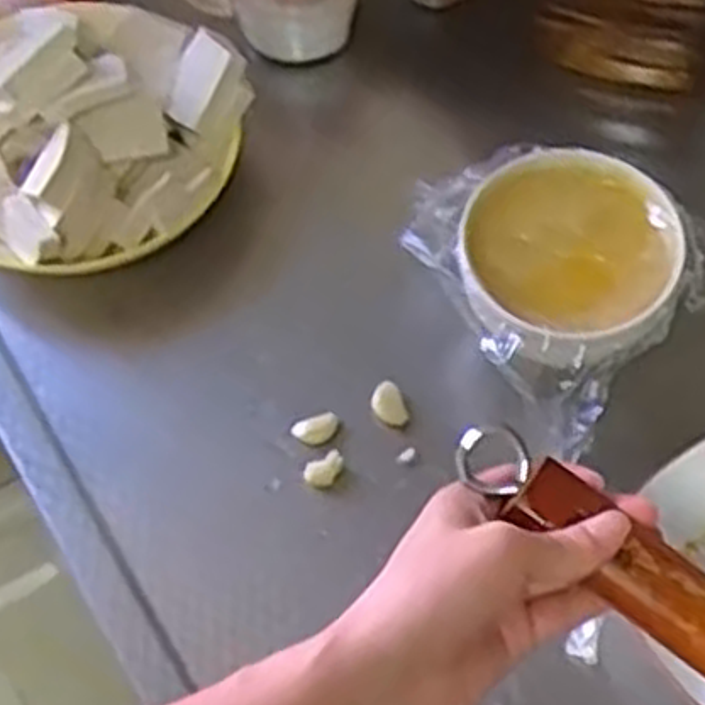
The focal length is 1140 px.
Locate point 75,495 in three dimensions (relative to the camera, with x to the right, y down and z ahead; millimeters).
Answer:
(-154, 82, 648)

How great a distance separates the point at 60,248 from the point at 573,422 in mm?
304

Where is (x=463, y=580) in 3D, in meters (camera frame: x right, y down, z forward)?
(0.037, 0.076, 0.370)

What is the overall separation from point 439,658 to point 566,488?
85 mm

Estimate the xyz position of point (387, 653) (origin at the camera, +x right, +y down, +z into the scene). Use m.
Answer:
(0.011, 0.099, 0.364)

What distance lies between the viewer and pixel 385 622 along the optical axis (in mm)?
365

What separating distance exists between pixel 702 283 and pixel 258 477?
27.6cm

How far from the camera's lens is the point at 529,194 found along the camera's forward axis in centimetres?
65.1

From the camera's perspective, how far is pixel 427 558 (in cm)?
38.2

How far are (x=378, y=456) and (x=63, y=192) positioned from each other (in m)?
0.23

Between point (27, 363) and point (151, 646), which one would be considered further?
point (27, 363)

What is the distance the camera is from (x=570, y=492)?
16.29 inches

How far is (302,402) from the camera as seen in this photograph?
68.0 cm

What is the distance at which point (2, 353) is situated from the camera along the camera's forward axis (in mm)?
702

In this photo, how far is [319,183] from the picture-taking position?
2.812ft

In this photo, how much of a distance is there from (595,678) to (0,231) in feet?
1.43

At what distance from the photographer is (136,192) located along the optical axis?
0.70 m

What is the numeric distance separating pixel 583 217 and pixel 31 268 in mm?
314

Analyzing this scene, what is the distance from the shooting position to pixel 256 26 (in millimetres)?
783
